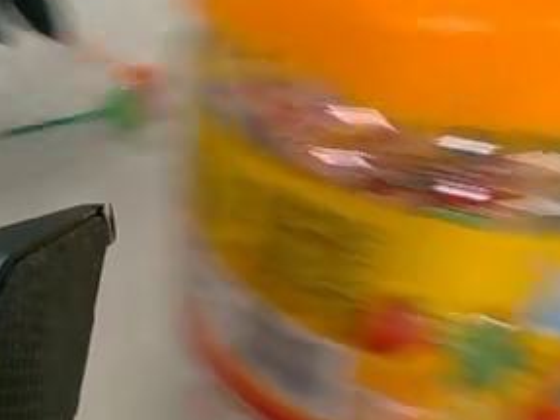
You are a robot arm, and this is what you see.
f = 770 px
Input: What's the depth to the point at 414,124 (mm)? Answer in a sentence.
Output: In camera coordinates, the point at 414,124 has a depth of 146 mm.
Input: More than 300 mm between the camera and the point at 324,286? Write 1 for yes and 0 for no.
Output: 0
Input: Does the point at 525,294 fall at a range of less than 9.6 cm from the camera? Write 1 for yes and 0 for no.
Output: 0
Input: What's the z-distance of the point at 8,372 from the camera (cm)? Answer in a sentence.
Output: The distance between the lens and the point at 8,372 is 7.3 cm.
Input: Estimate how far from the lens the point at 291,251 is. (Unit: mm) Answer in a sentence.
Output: The point at 291,251 lies at roughly 180 mm from the camera.
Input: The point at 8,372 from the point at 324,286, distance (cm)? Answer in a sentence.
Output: Taking depth into account, the point at 8,372 and the point at 324,286 are 11.1 cm apart.
